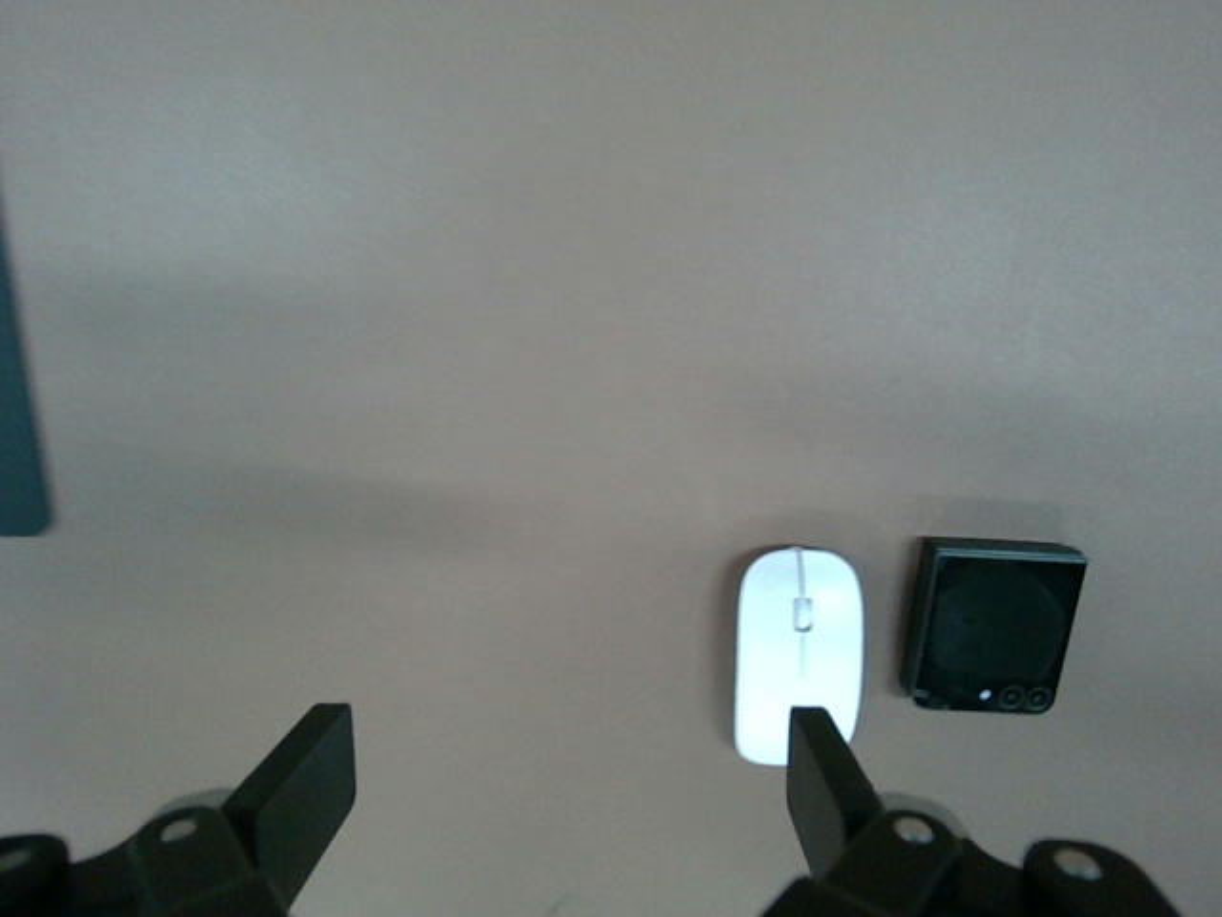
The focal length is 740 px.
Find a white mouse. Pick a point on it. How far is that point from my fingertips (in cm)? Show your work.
Where the fingertips would meet: at (570, 746), depth ~ 16.4 cm
White mouse: at (799, 597), depth ~ 33.4 cm
Ahead = object depth - fingertip depth = 33.4 - 16.4 = 17.0 cm
Right of the fingertips ~ 9.2 cm
Down from the fingertips ~ -0.3 cm
Straight-line distance = sqrt(ahead**2 + right**2 + down**2) = sqrt(17.0**2 + 9.2**2 + (-0.3)**2) = 19.3 cm
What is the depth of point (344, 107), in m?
0.31
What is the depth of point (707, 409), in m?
0.34
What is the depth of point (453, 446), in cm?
33.9
